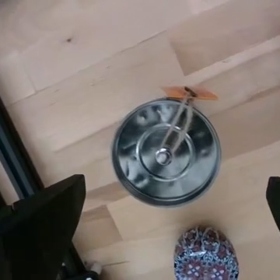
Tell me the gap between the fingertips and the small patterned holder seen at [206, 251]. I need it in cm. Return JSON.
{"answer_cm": 16.0}

